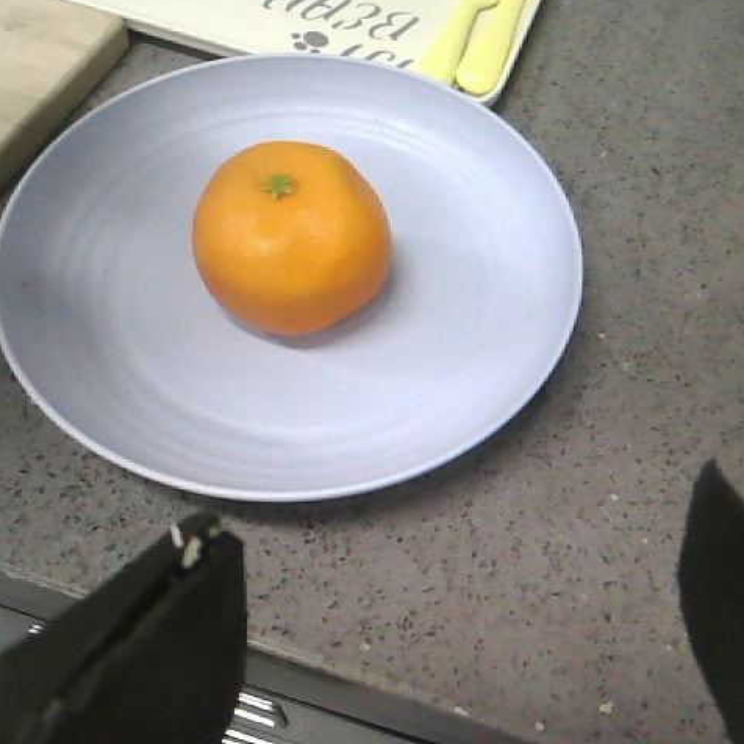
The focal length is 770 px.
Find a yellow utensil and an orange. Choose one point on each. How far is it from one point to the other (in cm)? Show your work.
Yellow utensil: pixel (441, 60), depth ~ 41.2 cm
Orange: pixel (293, 235), depth ~ 27.0 cm
Difference across the image ~ 12.6 cm
Depth difference = 41.2 - 27.0 = 14.2 cm
Straight-line distance = sqrt(difference across the image**2 + depth difference**2) = sqrt(12.6**2 + 14.2**2) = 19.0 cm
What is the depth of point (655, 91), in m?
0.427
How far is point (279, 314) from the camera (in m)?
0.282
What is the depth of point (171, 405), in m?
0.292
